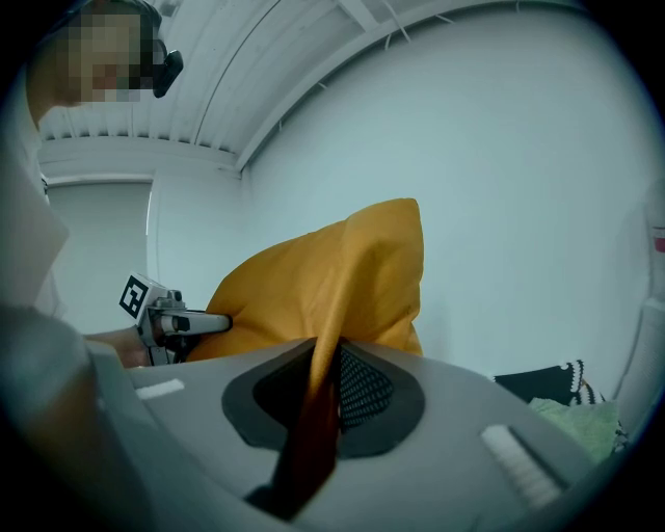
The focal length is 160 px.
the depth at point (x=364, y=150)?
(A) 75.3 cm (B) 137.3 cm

(A)

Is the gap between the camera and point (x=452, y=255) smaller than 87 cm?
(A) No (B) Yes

(B)

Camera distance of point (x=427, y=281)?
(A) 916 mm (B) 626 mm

(B)

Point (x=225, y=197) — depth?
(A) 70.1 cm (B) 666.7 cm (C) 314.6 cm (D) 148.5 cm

(D)

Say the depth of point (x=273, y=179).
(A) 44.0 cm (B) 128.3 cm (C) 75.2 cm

(B)

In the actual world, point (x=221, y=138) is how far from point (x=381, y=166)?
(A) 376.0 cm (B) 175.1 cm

(B)

